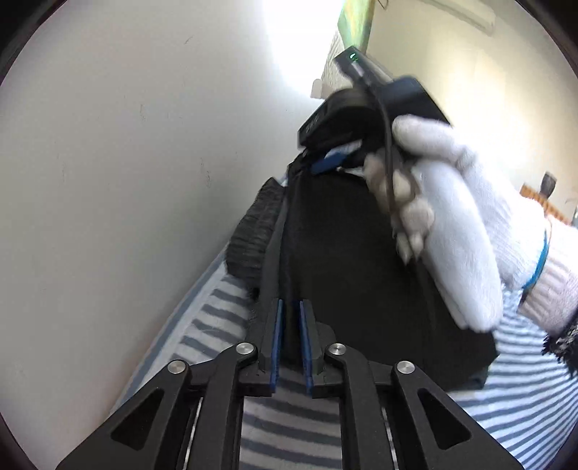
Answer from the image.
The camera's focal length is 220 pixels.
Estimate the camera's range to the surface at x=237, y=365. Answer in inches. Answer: 2.7 in.
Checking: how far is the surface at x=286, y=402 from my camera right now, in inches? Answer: 6.7 in.
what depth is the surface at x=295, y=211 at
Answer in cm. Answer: 21.9 cm.
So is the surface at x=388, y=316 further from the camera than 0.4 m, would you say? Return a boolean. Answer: False
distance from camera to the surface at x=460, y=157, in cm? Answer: 11.2 cm.
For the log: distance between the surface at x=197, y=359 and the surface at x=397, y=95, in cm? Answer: 30.3 cm.
